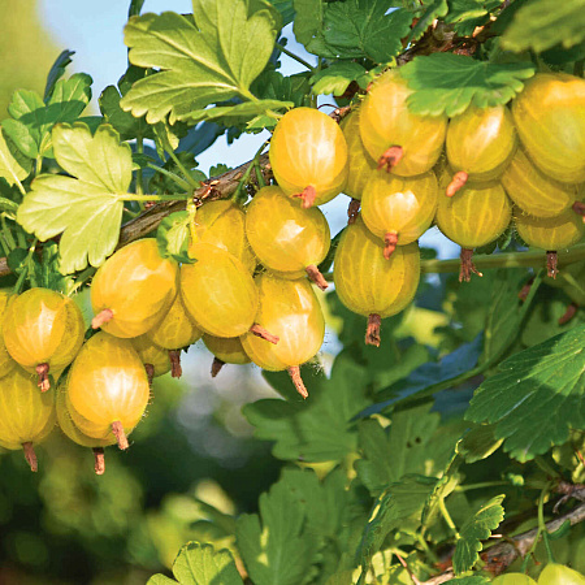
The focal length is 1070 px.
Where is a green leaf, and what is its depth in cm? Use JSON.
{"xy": [81, 195], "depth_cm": 22.3}
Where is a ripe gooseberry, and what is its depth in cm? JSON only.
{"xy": [373, 277], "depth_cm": 22.3}
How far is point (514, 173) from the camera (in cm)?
21.0
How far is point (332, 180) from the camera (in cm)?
21.1
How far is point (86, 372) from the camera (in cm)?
22.7
